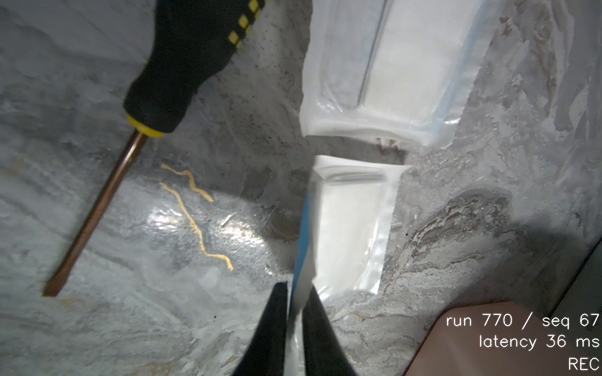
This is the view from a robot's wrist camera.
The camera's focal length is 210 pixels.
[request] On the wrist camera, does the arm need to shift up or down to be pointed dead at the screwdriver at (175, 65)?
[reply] up
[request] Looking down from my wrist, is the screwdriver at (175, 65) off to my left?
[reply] yes
